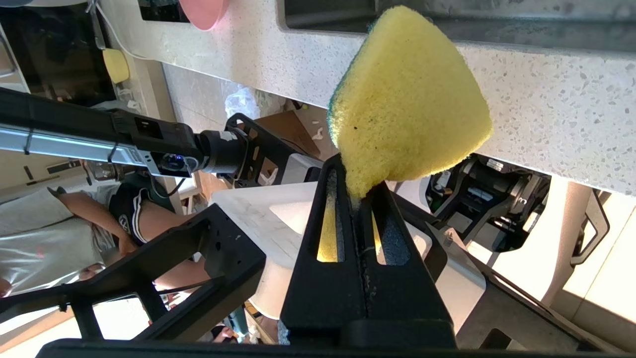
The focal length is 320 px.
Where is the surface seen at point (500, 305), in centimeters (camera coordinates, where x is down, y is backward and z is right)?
(14.4, -36.1, 20.7)

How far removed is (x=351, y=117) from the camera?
10.3cm

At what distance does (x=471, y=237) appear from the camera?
891 millimetres

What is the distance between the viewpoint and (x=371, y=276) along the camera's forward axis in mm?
84

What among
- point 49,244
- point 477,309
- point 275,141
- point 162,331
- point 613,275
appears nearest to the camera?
point 162,331

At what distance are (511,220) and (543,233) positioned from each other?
0.655ft

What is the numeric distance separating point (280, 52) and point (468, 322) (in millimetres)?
456

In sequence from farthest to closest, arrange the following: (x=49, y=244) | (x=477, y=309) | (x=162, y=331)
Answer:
(x=49, y=244), (x=477, y=309), (x=162, y=331)

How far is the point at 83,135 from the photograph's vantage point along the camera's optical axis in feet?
1.330

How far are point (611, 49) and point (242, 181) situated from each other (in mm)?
595

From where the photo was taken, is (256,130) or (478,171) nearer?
(256,130)

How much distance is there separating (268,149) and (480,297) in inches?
17.13

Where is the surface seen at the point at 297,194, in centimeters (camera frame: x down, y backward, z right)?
(1.9, -41.4, -2.7)

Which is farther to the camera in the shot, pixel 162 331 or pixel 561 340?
pixel 561 340

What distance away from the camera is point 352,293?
0.084 metres

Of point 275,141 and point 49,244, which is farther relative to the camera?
point 49,244

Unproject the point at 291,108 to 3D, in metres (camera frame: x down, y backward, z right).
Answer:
(-0.428, -1.934, -0.165)

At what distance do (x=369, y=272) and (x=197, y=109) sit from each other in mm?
3157

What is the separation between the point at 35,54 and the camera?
1.100 m

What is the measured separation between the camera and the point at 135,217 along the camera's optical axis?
1.269 m

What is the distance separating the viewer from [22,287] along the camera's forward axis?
47.45 inches

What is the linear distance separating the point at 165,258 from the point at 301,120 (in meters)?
1.686

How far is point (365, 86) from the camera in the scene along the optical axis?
102mm
